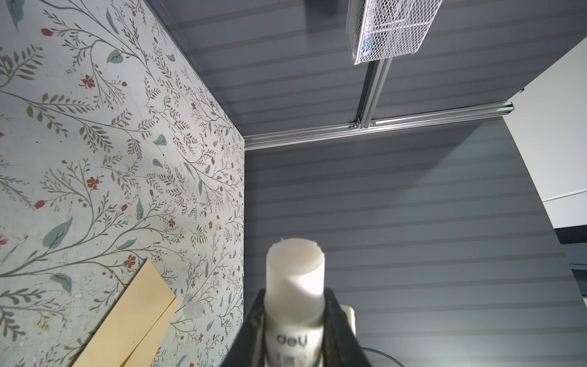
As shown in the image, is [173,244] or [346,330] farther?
[173,244]

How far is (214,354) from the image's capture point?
1.470 feet

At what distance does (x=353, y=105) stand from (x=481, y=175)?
1.532 ft

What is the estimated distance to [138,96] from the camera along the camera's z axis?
0.32 meters

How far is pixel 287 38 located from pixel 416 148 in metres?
0.56

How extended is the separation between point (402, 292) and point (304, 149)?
538 mm

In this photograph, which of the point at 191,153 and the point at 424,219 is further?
the point at 424,219

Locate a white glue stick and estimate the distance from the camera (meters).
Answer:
(295, 279), 0.071 meters

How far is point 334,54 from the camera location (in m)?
0.50

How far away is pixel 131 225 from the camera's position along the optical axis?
0.28 metres

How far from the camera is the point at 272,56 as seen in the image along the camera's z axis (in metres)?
0.49

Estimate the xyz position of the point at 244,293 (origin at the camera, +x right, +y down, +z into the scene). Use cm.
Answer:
(-15.8, 33.2, 66.7)

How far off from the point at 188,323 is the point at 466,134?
0.95 meters

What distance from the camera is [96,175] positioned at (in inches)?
9.63

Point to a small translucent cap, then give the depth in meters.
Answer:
[193,309], 0.394 meters

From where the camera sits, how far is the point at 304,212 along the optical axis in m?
0.72

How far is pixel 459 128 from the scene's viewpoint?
0.72 meters

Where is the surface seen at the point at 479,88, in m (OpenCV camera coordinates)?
(0.571, -0.273, 0.632)

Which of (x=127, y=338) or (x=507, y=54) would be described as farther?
(x=507, y=54)
